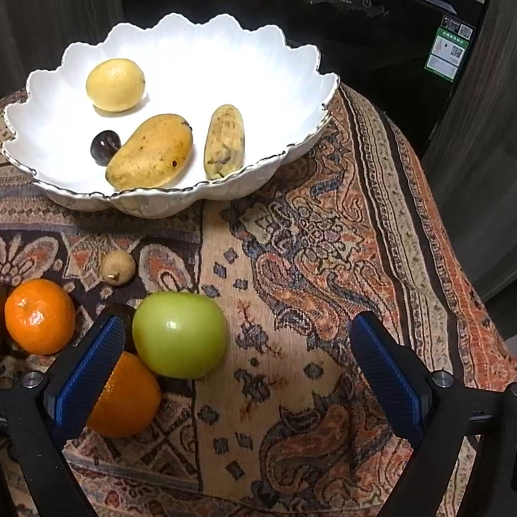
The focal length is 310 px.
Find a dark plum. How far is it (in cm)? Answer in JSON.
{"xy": [105, 147], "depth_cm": 22.9}
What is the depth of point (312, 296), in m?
0.184
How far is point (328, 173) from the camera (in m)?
0.249
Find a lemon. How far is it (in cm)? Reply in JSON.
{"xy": [115, 84], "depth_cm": 25.3}
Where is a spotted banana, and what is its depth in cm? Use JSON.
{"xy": [225, 141], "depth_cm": 22.0}
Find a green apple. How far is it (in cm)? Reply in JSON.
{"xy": [180, 334], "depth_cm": 13.4}
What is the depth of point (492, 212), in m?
0.396
